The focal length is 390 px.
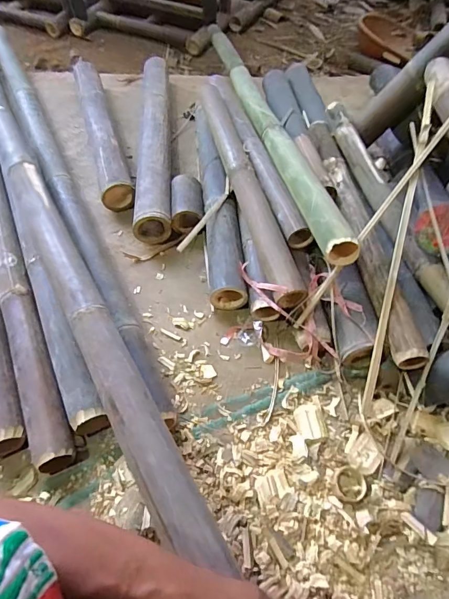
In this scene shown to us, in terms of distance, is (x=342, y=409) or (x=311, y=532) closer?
(x=311, y=532)

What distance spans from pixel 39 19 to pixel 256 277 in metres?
2.023

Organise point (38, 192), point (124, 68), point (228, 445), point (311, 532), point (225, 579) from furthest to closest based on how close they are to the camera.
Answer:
point (124, 68)
point (38, 192)
point (228, 445)
point (311, 532)
point (225, 579)

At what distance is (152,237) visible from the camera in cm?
85.1

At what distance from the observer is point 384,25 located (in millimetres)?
1930

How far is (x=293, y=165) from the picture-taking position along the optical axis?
2.579ft

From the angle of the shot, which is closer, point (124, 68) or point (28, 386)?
point (28, 386)

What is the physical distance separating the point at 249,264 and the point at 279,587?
0.513m

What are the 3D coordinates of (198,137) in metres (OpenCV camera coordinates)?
(-0.070, -0.439, 1.058)

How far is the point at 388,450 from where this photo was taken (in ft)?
1.984

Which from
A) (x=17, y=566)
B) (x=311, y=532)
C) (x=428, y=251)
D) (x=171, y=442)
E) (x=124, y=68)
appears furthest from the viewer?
(x=124, y=68)

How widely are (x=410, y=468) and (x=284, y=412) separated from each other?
7.89 inches

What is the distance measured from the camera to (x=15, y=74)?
1254 millimetres

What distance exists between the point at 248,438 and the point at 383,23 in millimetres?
2188

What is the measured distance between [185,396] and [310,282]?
12.12 inches

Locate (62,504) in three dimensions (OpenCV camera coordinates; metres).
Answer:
(-0.233, 0.294, 0.563)

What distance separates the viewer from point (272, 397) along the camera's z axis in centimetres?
66.2

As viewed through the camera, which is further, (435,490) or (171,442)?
(435,490)

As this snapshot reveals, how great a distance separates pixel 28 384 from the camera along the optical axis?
24.71 inches

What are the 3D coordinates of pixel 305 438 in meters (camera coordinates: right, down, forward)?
(0.127, 0.219, 0.616)

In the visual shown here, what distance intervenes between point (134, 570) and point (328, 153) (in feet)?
2.778

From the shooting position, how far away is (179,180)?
0.903 meters

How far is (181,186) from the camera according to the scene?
892 mm
